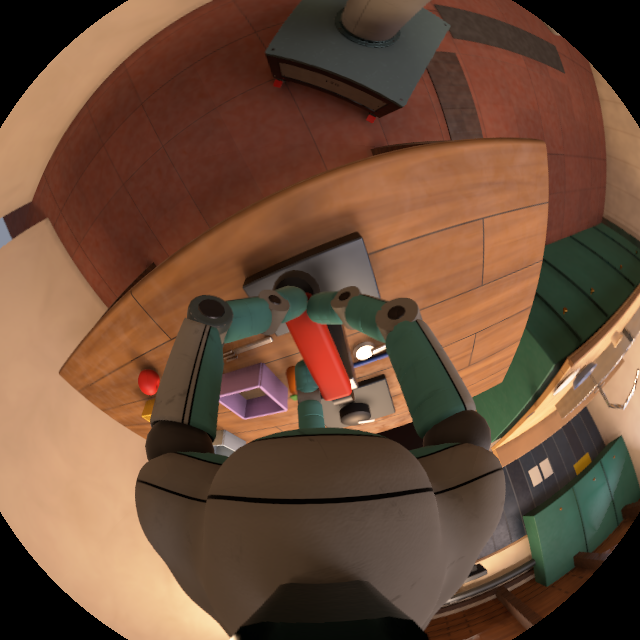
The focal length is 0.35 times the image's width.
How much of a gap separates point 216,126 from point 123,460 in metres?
1.88

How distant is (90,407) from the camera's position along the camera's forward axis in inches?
30.04

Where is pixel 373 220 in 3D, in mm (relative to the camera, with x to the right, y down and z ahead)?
(61, -114, 236)

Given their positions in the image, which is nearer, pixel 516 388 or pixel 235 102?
pixel 235 102

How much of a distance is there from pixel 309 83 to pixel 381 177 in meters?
0.77

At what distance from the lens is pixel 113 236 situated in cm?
82.6

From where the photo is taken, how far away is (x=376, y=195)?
0.22 metres

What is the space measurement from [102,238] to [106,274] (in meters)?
0.25

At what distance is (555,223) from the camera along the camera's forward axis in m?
0.92

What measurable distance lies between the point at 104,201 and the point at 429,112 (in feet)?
5.54

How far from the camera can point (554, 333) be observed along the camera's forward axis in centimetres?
63.4

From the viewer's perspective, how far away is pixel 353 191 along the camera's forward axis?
0.700 ft

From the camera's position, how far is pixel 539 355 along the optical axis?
26.13 inches

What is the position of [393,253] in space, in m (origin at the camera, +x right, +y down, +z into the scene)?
(0.092, -0.084, 0.264)

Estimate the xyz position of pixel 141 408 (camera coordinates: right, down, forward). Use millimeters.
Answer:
(-532, 264, 485)

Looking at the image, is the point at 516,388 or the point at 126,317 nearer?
the point at 126,317

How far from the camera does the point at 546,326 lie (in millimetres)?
679

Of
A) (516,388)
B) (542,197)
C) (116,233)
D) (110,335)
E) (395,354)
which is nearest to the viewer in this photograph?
(395,354)

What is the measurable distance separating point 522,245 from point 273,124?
948 mm

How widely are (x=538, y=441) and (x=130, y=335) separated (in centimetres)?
248.0

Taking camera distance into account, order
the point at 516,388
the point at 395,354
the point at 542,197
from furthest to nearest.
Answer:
the point at 516,388 > the point at 542,197 > the point at 395,354

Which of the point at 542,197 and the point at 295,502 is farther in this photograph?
the point at 542,197

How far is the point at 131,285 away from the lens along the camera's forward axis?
0.80 m
